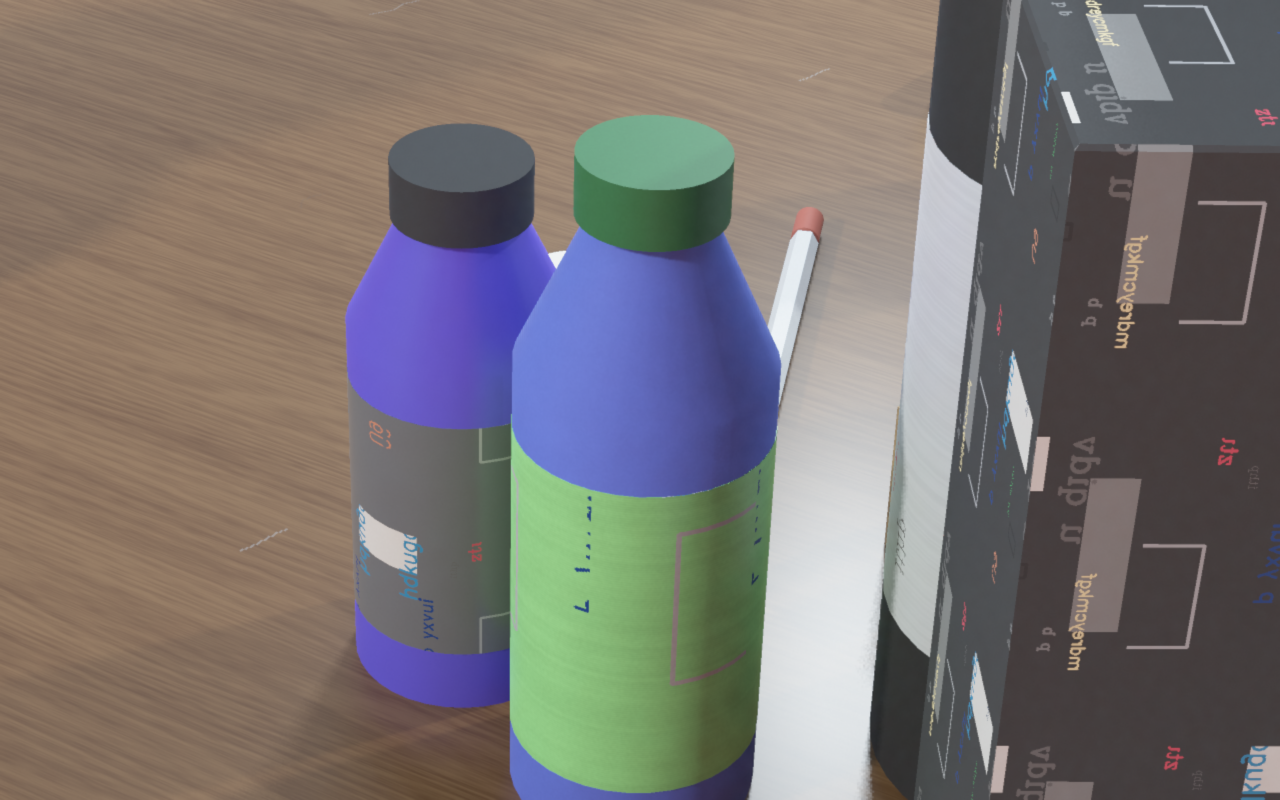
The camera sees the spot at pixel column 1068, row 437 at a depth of 43 cm.
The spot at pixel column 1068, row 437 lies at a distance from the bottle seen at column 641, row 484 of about 11 cm.
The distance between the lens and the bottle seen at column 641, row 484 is 52 cm.
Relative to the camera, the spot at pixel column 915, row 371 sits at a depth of 54 cm.
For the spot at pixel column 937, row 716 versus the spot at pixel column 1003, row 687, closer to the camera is the spot at pixel column 1003, row 687.
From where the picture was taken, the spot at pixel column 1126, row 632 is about 45 cm away.
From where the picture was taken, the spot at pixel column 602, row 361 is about 51 cm away.
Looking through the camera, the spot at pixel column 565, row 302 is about 52 cm away.
